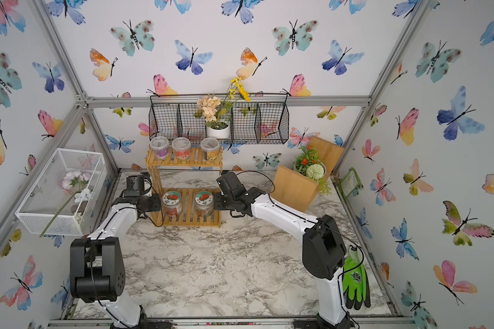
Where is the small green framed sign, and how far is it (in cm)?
(352, 180), 112.1 cm
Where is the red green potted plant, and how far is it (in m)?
(308, 164), 0.939 m
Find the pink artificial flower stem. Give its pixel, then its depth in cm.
(73, 181), 75.6 cm
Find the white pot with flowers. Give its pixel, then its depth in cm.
(215, 110), 83.7 cm
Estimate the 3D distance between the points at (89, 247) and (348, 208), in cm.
112.9
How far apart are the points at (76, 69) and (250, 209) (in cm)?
83.9
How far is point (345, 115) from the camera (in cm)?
101.9
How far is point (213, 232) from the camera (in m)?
0.998
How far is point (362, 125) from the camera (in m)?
1.024
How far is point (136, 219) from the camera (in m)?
0.662
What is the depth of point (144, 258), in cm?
92.6
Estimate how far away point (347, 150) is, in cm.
112.8
